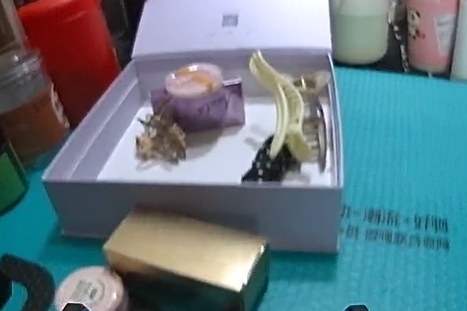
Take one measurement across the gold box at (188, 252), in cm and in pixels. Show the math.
Physical span ≈ 5.1 cm
Edge pixels: (175, 296), (198, 221)
Apparent span = √((198 − 175)² + (296 − 221)²) = 78 px
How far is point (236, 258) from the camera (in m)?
0.256
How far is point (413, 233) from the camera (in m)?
0.298
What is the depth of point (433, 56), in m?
0.488
